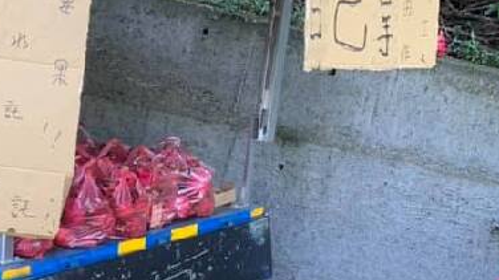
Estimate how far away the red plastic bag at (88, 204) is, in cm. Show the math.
Edges: (93, 161), (68, 248)
Physical size ≈ 35.9 cm
Size in pixels = √((93 − 68)² + (248 − 161)²) = 91 px
Focal length ≈ 870 px
Depth = focal length × physical size / size in pixels = 870 × 35.9 / 91 = 343.2 cm
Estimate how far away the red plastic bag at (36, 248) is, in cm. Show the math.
Edges: (13, 244), (54, 247)
Physical size ≈ 15.2 cm
Size in pixels = √((54 − 13)² + (247 − 244)²) = 41 px
Depth = focal length × physical size / size in pixels = 870 × 15.2 / 41 = 322.5 cm
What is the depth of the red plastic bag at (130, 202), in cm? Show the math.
Edges: (124, 166), (134, 238)
Physical size ≈ 29.9 cm
Size in pixels = √((134 − 124)² + (238 − 166)²) = 73 px
Depth = focal length × physical size / size in pixels = 870 × 29.9 / 73 = 356.3 cm
